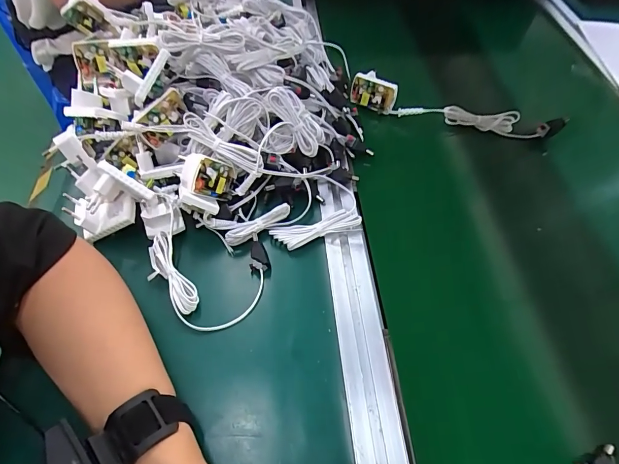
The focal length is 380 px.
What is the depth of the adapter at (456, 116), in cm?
48.8
